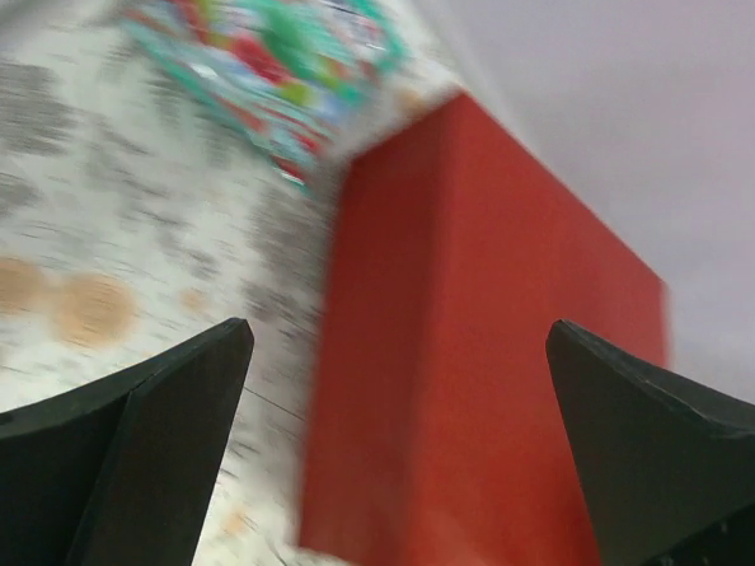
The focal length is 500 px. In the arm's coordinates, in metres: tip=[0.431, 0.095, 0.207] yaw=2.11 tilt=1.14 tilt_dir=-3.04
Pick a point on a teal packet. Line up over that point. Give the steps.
Teal packet: at (281, 41)
Going straight down, the gripper lands at: (180, 319)
Gap right in the picture ≈ 0.045 m
Gap up in the picture ≈ 0.178 m
Picture right, in the arm's axes = (cos(yaw), sin(yaw)) = (cos(2.11), sin(2.11)) = (-0.513, 0.858)
Picture up, in the arm's axes = (-sin(yaw), cos(yaw)) = (-0.858, -0.513)
Move = gap right × picture right + gap up × picture up = 0.045 × (-0.513, 0.858) + 0.178 × (-0.858, -0.513) = (-0.176, -0.053) m
New position = tip + move = (0.431, 0.095) + (-0.176, -0.053) = (0.255, 0.042) m
Length of the move = √((-0.176)² + (-0.053)²) = 0.184 m
Already lined up (within 0.02 m)? 0.184 ≥ 0.02, so no
